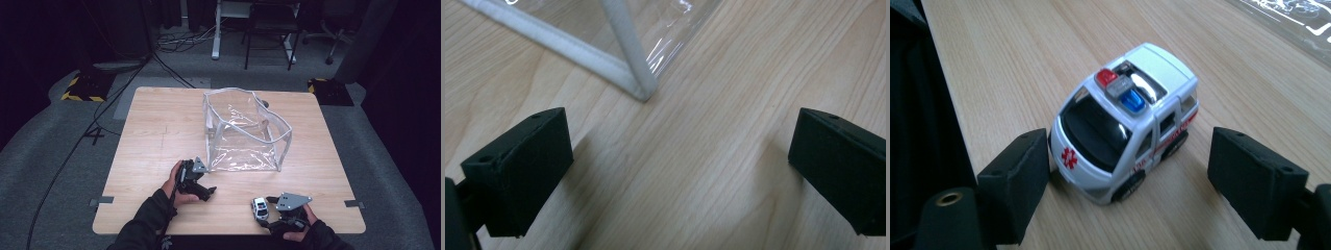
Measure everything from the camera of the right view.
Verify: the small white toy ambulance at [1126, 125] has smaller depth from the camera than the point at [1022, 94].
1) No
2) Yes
2
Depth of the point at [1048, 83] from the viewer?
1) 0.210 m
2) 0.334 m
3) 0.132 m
3
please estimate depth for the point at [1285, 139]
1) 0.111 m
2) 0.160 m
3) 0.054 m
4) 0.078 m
1
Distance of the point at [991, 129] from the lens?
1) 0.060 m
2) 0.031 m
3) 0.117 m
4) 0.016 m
3
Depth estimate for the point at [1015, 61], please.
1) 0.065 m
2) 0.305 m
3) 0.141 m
3
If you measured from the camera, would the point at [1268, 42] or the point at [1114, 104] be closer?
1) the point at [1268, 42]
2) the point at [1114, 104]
2
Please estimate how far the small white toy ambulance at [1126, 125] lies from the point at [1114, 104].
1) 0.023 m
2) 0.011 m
2
